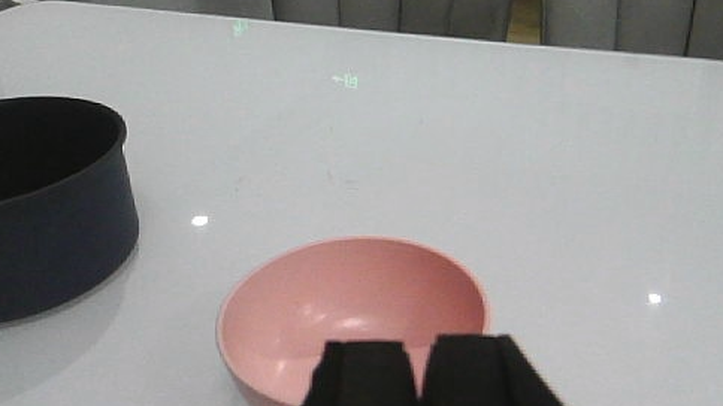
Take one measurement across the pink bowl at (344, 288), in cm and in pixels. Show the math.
Physical span ≈ 13.3 cm
Opposite edges: (225, 357), (475, 281)
Apparent span = √((475 - 225)² + (357 - 281)²) = 261 px
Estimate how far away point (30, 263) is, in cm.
43.9
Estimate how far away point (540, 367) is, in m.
0.414
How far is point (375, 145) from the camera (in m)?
0.667
